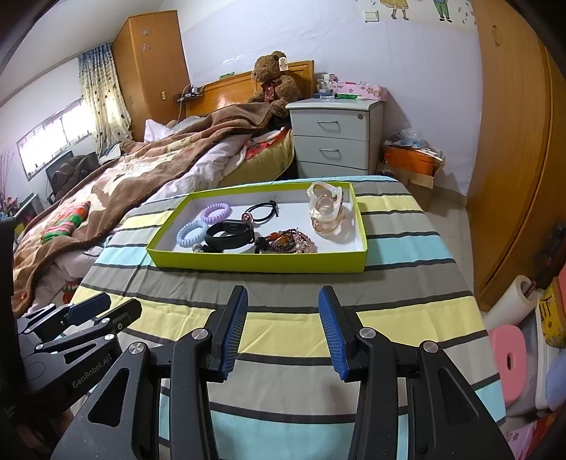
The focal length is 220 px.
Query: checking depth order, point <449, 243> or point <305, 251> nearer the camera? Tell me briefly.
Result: That would be point <305, 251>.
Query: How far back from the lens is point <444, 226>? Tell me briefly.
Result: Estimated at 36.6 inches.
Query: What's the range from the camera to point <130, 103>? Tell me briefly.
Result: About 64.7 inches.
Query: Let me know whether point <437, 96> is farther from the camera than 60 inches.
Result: No.
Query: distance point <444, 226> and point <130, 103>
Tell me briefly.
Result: About 119.2 inches.
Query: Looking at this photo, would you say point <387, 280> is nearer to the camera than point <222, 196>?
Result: Yes.
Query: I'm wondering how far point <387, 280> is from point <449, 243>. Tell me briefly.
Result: Somewhere around 37.7 inches.
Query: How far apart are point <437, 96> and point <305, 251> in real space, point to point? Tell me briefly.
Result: ~50.5 inches
